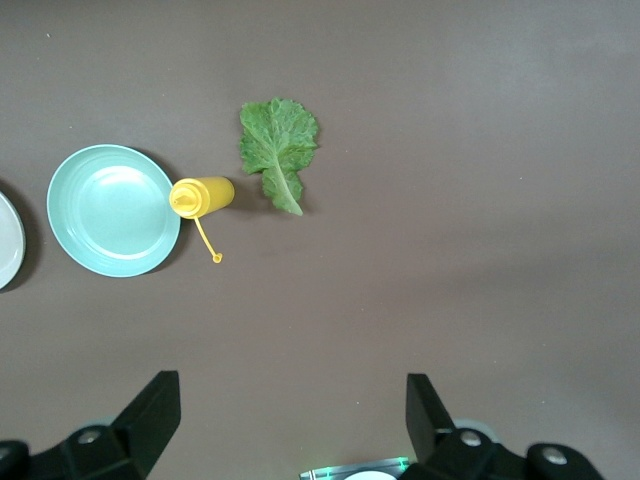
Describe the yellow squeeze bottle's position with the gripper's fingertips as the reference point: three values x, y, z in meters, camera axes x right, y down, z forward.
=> [-0.135, -0.110, 0.276]
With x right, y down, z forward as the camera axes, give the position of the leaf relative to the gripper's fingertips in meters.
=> [-0.052, -0.198, 0.392]
